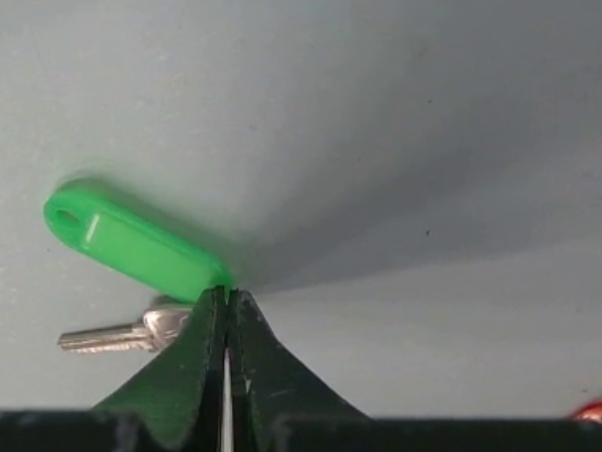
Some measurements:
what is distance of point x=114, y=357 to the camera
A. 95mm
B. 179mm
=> B.
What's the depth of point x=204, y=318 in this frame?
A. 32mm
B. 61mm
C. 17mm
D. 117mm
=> D.
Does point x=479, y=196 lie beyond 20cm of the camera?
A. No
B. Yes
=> A.
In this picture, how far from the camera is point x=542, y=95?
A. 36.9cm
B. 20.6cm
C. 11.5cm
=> C.
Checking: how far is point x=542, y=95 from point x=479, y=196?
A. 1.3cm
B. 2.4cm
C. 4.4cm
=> B.
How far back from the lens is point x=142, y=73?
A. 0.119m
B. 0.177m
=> A.
